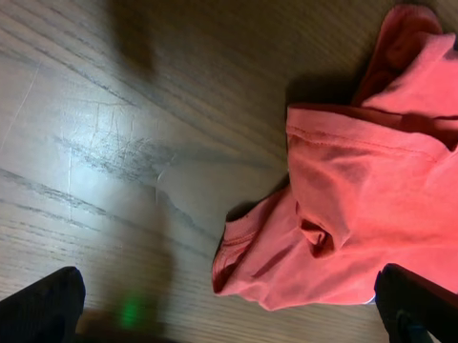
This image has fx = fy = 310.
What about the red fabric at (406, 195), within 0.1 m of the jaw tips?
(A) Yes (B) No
B
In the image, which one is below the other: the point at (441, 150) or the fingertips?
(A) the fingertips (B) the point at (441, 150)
A
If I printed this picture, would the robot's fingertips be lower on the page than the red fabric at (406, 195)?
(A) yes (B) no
A
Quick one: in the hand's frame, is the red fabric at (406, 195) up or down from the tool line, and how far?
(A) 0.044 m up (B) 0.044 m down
B
